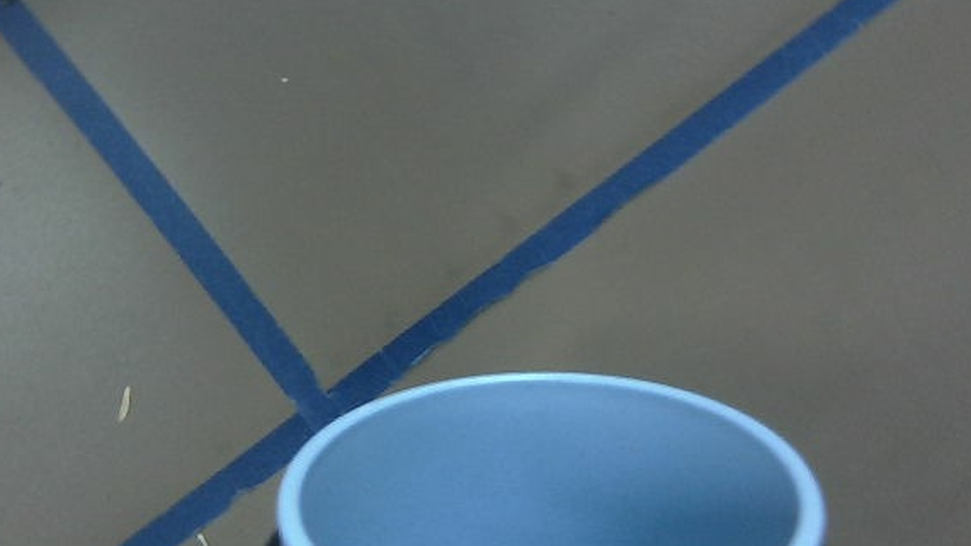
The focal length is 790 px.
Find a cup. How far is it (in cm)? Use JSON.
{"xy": [512, 507], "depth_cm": 14.8}
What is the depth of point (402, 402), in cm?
15.3
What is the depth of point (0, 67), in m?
0.212
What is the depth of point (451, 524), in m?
0.147
